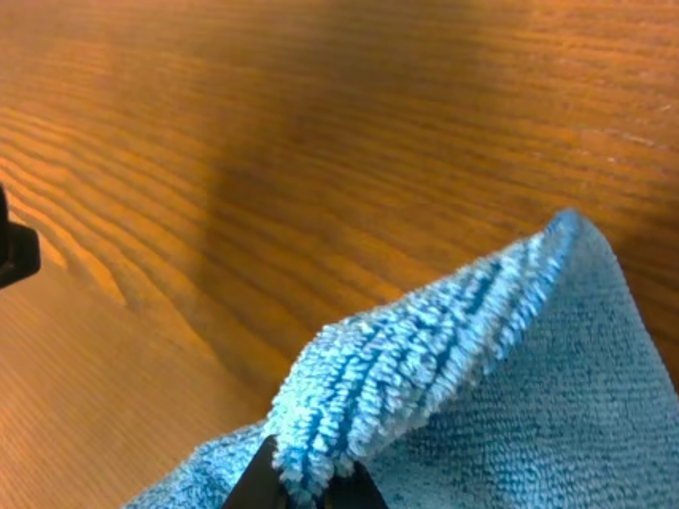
How far forward until the jaws are level with the fuzzy blue cloth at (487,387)? In centimeters, please. About 3.1 cm
Give the horizontal offset in the image from the fingertips to the fuzzy blue cloth. In centimeters, please. 4.4 cm to the right
